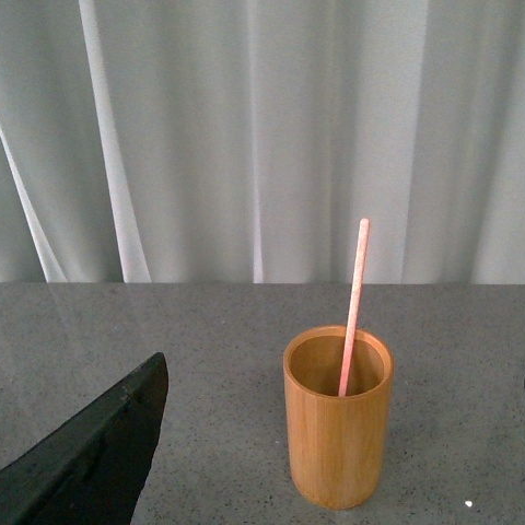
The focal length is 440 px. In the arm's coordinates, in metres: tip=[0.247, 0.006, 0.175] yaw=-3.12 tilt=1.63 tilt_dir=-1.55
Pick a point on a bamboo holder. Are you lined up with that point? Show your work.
Bamboo holder: at (337, 439)
Going straight down, the gripper lands: below the picture
Error right in the picture ~ 0.012 m
Error up in the picture ~ 0.145 m
Picture right, in the arm's axes = (cos(yaw), sin(yaw)) = (cos(-3.12), sin(-3.12)) = (-1.000, -0.022)
Picture up, in the arm's axes = (-sin(yaw), cos(yaw)) = (0.022, -1.000)
Move = error right * picture right + error up * picture up = 0.012 * (-1.000, -0.022) + 0.145 * (0.022, -1.000) = (-0.009, -0.145) m
Goal = tip + move = (0.247, 0.006) + (-0.009, -0.145) = (0.238, -0.139) m
Distance to move = sqrt((-0.009)**2 + (-0.145)**2) = 0.145 m
Lined up (within 0.02 m)? 0.145 >= 0.02, so no
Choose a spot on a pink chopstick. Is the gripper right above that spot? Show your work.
Pink chopstick: at (356, 296)
Going straight down, the gripper lands: below the picture
Error right in the picture ~ 0.032 m
Error up in the picture ~ 0.223 m
Picture right, in the arm's axes = (cos(yaw), sin(yaw)) = (cos(-3.12), sin(-3.12)) = (-1.000, -0.022)
Picture up, in the arm's axes = (-sin(yaw), cos(yaw)) = (0.022, -1.000)
Move = error right * picture right + error up * picture up = 0.032 * (-1.000, -0.022) + 0.223 * (0.022, -1.000) = (-0.027, -0.224) m
Goal = tip + move = (0.247, 0.006) + (-0.027, -0.224) = (0.220, -0.218) m
Distance to move = sqrt((-0.027)**2 + (-0.224)**2) = 0.226 m
Lined up (within 0.02 m)? 0.226 >= 0.02, so no
